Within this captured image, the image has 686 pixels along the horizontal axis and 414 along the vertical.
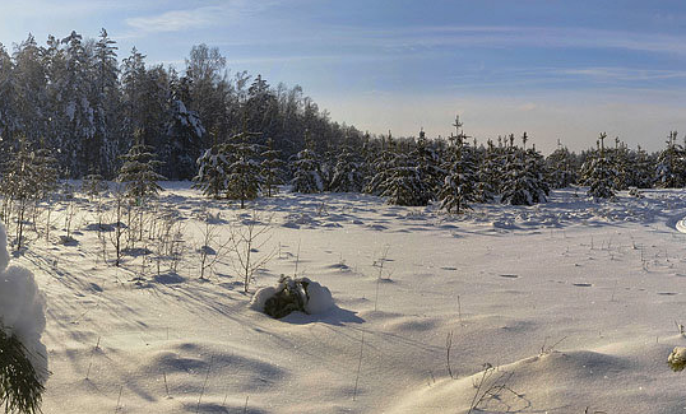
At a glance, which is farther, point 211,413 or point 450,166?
point 450,166

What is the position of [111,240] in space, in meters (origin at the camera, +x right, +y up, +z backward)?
(-4.43, -0.65, -12.30)

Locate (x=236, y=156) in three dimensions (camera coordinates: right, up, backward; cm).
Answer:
(-461, 214, -2805)

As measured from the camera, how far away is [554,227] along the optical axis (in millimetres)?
17775

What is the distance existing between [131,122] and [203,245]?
45913 mm

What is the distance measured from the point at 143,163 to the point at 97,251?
429 inches

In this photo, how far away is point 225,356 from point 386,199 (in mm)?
23240

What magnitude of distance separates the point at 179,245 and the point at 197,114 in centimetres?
4337

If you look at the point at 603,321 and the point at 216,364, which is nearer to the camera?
the point at 216,364

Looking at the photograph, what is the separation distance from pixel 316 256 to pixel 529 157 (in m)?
21.8

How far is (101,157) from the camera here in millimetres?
50364

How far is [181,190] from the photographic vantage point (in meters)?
34.3

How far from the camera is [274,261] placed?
408 inches

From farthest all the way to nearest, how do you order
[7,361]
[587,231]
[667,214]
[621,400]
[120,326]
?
[667,214], [587,231], [120,326], [621,400], [7,361]

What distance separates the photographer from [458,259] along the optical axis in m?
11.2

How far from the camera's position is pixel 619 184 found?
39693 millimetres

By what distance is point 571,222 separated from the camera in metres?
19.3

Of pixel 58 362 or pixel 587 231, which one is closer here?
pixel 58 362

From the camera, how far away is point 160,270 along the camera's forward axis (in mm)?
9117

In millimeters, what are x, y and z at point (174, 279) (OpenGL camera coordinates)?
(-2247, -977, -8532)

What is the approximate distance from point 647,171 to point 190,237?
142 ft

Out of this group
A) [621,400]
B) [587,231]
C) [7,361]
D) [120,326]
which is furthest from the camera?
[587,231]

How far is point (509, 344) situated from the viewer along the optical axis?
18.2 feet
